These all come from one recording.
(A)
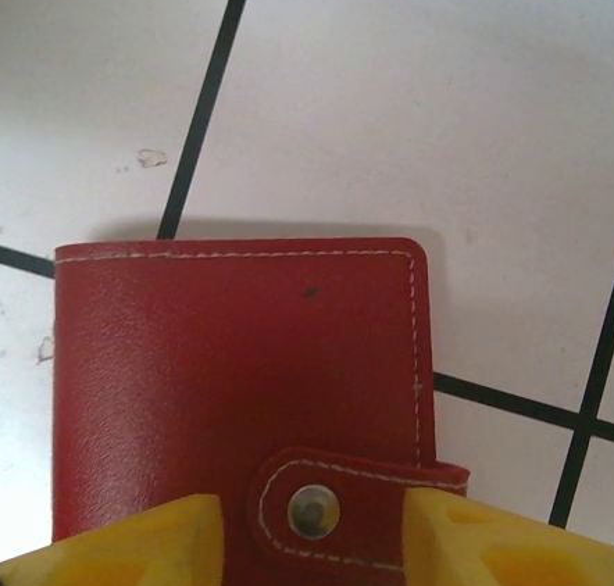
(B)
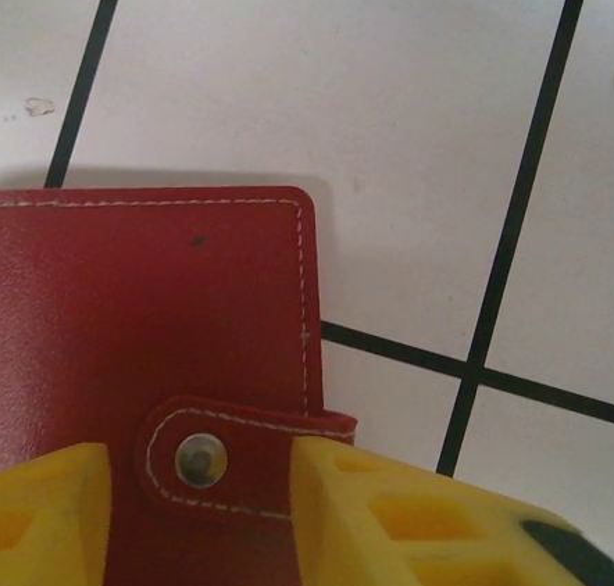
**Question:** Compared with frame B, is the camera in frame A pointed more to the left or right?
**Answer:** left

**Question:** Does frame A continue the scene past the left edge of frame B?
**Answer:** yes

